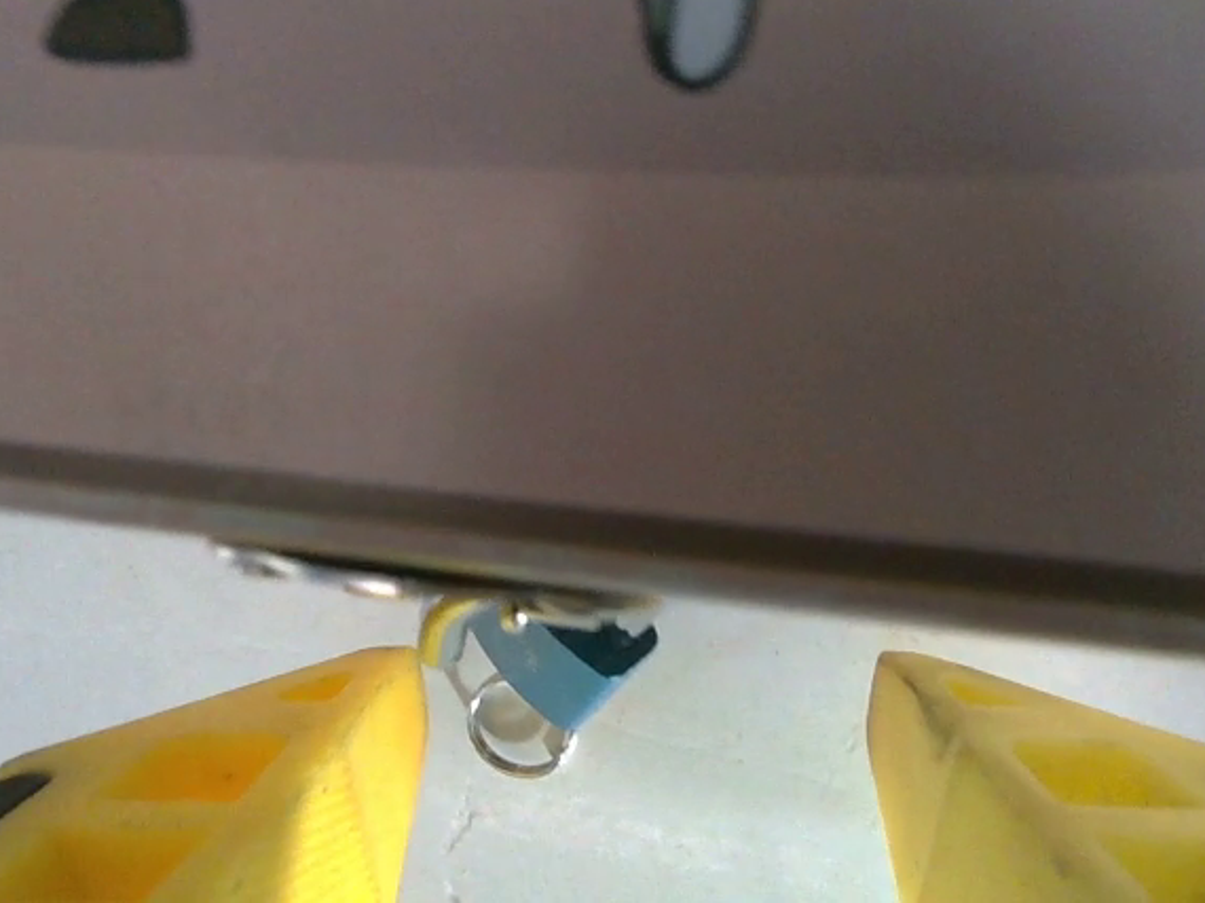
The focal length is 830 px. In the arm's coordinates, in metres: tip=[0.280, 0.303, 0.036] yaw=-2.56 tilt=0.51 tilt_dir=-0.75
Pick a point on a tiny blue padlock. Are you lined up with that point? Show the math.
Tiny blue padlock: pixel (569, 660)
Where the gripper would land: (667, 643)
Offset right in the picture ≈ -0.006 m
Offset up in the picture ≈ 0.007 m (as if seen from straight overhead; perspective puts the point's pixel below the landing spot)
Picture right, in the arm's axes = (cos(yaw), sin(yaw)) = (cos(-2.56), sin(-2.56)) = (-0.836, -0.549)
Picture up, in the arm's axes = (-sin(yaw), cos(yaw)) = (0.549, -0.836)
Move = offset right * picture right + offset up * picture up = -0.006 * (-0.836, -0.549) + 0.007 * (0.549, -0.836) = (0.009, -0.003) m
Goal = tip + move = (0.280, 0.303) + (0.009, -0.003) = (0.289, 0.300) m
Distance to move = sqrt(0.009^2 + (-0.003)^2) = 0.009 m
Lined up (within 0.02 m)? 0.009 < 0.02, so yes
